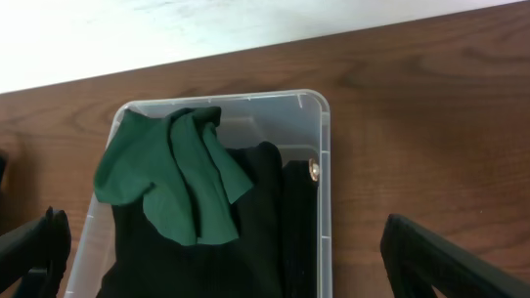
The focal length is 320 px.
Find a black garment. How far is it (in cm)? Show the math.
Position in the image: (298, 216)
Opposite edges: (281, 229), (316, 230)
Size in pixels = √((316 - 281)² + (230 - 229)²) = 35 px
Physical size ≈ 3.3 cm
Distance from the camera = focal length · physical size / size in pixels = 320 · 3.3 / 35 = 30.2 cm
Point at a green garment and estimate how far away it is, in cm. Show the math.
Position in the image: (167, 163)
Opposite edges: (170, 114), (174, 239)
Size in pixels = √((174 - 170)² + (239 - 114)²) = 125 px
Physical size ≈ 13.6 cm
Distance from the camera = focal length · physical size / size in pixels = 320 · 13.6 / 125 = 34.8 cm
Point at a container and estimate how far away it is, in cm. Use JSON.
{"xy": [281, 117], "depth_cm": 39.5}
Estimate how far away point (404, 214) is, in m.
0.38
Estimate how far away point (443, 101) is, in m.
0.42
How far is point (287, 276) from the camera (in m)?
0.29
